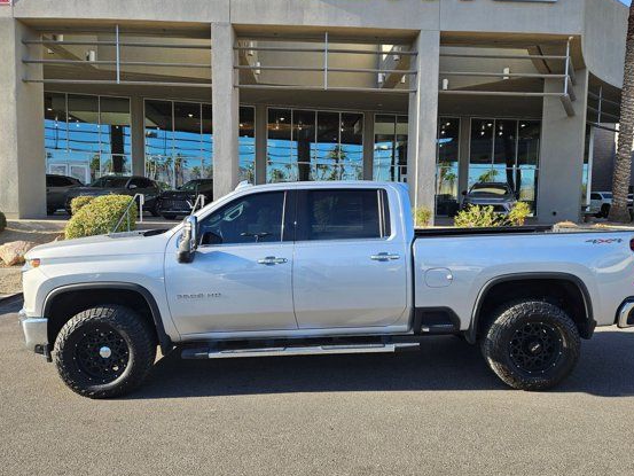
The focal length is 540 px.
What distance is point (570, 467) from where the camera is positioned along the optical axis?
11.5 feet

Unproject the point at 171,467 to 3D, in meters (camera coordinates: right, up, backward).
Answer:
(-0.96, -1.51, -3.56)

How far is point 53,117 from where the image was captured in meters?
27.0

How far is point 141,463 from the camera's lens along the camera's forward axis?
362cm

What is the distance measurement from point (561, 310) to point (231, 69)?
1477cm

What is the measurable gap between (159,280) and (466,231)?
3208 millimetres

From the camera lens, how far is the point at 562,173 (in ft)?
68.2

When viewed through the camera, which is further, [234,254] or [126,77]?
[126,77]

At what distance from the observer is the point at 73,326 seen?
465 cm

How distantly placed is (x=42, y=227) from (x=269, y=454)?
14.7m

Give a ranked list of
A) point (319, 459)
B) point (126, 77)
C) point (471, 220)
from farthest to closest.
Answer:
point (126, 77), point (471, 220), point (319, 459)

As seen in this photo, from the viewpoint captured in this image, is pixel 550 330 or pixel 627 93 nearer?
pixel 550 330

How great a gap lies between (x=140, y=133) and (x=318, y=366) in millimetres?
24347

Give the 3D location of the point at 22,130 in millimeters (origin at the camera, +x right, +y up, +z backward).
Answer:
(-9408, 3438, -17632)

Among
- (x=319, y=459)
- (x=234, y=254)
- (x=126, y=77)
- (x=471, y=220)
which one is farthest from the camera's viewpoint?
(x=126, y=77)

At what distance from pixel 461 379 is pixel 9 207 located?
17014mm

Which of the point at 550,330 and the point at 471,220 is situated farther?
the point at 471,220

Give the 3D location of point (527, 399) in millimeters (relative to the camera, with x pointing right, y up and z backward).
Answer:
(1836, -1407, -4655)

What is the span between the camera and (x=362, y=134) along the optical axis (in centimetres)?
2955

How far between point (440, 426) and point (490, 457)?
54 cm

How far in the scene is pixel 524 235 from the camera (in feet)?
16.0

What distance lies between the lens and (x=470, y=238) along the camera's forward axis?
15.8ft

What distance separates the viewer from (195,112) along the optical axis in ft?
91.7
